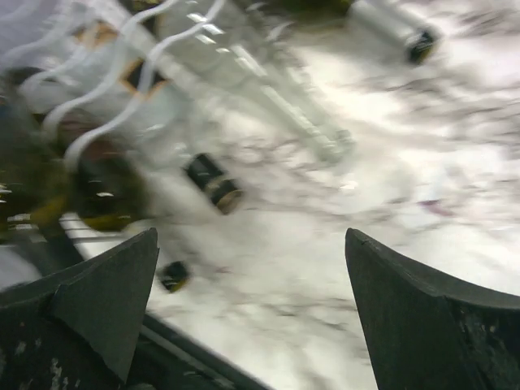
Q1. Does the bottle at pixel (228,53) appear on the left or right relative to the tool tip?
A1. Left

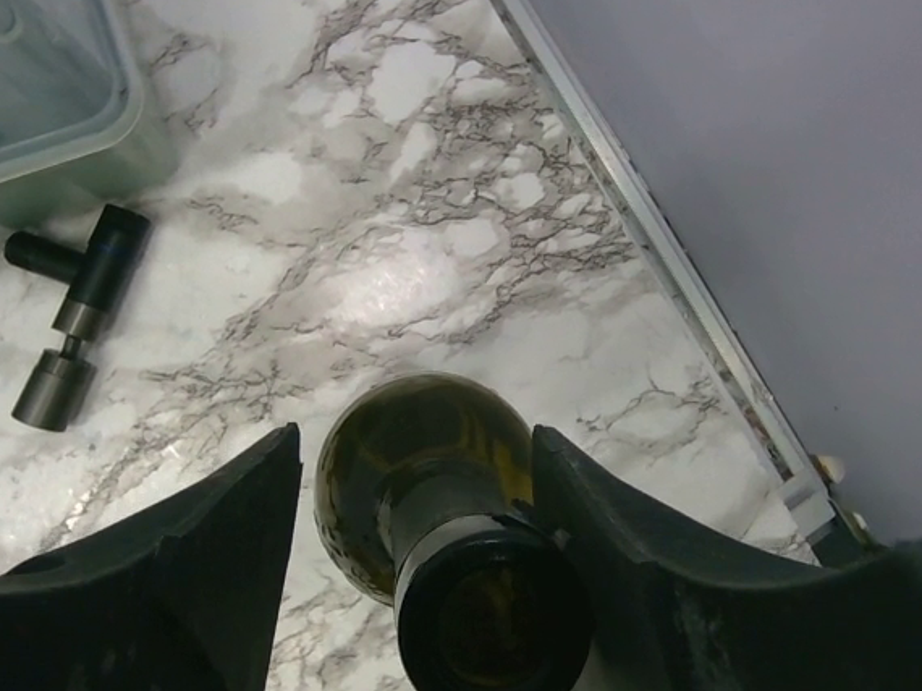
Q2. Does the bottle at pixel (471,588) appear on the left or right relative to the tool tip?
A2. Right

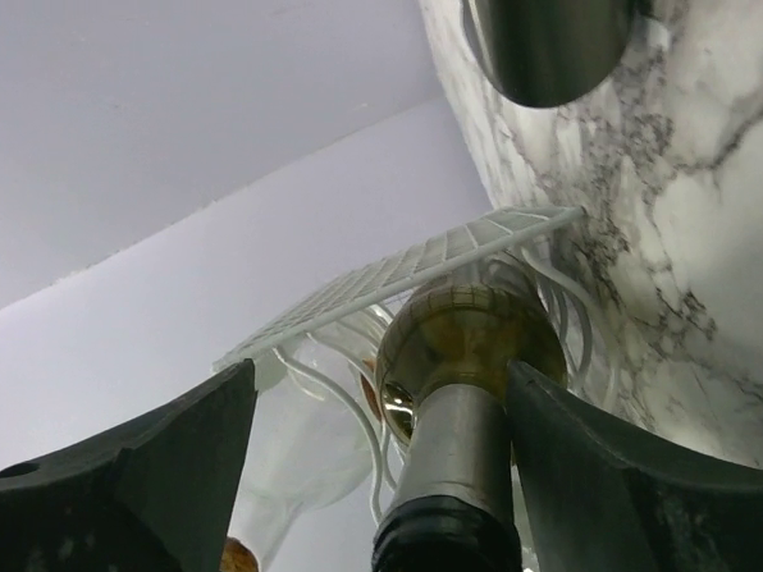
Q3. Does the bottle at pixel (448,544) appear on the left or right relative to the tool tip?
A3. Right

